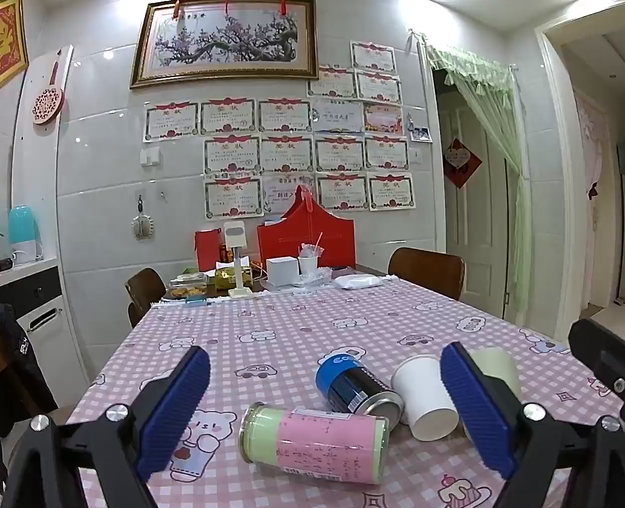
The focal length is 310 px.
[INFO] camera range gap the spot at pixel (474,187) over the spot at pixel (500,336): 1.7 m.
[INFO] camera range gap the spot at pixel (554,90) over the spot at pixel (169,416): 1.4 m.
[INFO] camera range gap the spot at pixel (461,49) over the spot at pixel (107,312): 0.3 m.
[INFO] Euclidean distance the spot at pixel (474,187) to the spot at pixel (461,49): 1.1 m.
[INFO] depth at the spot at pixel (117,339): 1.3 m.
